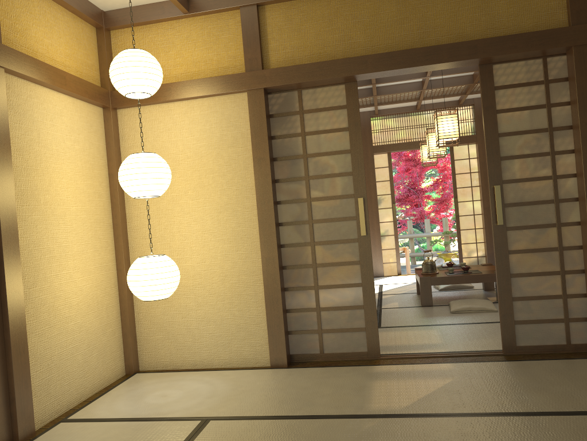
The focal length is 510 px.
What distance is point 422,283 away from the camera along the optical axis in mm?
6040

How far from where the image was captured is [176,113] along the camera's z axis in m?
4.23

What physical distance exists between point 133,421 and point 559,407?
8.17ft

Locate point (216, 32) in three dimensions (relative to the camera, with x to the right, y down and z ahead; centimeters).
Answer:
(-63, -154, 416)

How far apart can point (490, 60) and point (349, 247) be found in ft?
5.83

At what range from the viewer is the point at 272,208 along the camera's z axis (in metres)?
4.05

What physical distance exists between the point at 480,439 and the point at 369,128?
7.19 metres

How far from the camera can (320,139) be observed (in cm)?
415

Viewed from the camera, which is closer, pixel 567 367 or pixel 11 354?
pixel 11 354

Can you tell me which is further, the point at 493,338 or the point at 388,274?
the point at 388,274

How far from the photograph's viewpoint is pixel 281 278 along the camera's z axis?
4.09 metres

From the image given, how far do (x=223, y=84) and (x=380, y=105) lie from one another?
4740 millimetres

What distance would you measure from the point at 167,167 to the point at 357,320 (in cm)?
191

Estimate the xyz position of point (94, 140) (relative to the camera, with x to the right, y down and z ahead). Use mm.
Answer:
(-1599, -642, 4081)

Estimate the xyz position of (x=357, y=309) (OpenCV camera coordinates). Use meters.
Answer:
(0.52, 0.72, 4.12)

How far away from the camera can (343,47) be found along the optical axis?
13.1 ft

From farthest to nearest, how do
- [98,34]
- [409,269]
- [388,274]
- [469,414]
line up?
[409,269]
[388,274]
[98,34]
[469,414]

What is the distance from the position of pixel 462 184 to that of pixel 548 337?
553 cm

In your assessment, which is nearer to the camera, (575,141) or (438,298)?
(575,141)

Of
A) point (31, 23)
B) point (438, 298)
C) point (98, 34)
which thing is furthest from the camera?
point (438, 298)

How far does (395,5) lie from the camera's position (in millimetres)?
3899

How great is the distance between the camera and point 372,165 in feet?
30.0

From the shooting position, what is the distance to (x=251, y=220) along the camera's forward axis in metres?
4.13
